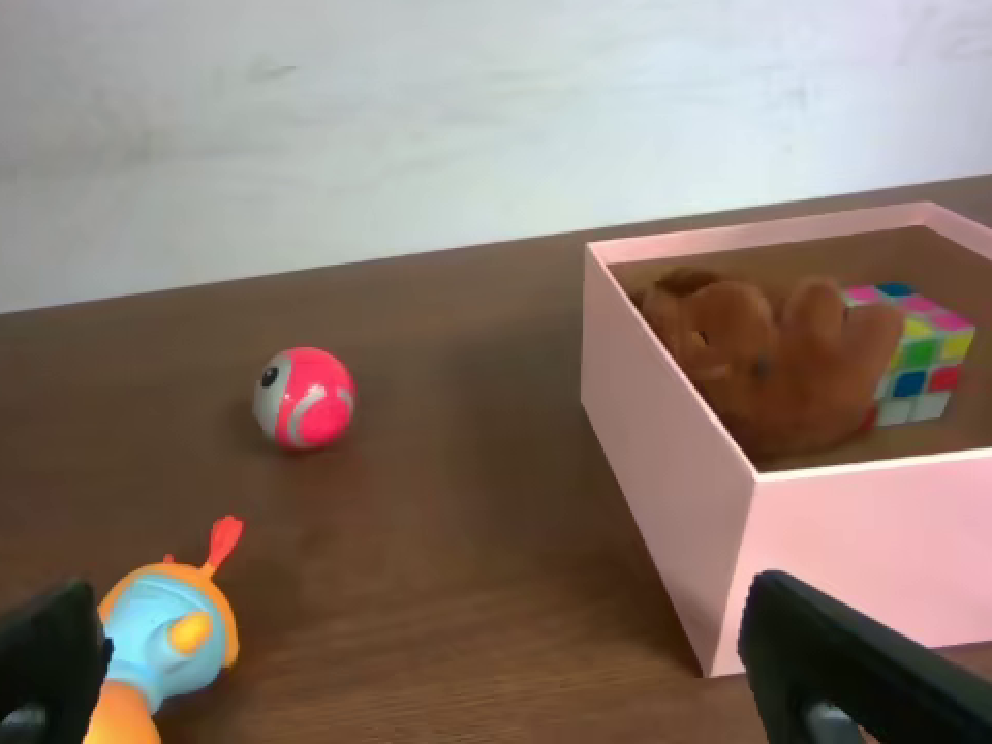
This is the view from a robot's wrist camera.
Going left to right through the image, is the brown plush the first of the brown plush and the orange-and-blue toy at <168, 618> you would count?
no
If I crop a thin strip at a time from the left side, which of the puzzle cube at <920, 379> or the orange-and-blue toy stays in the picture longer?
the puzzle cube
Were the brown plush dragged directly away from the gripper, would it drift left or right in this view?
right
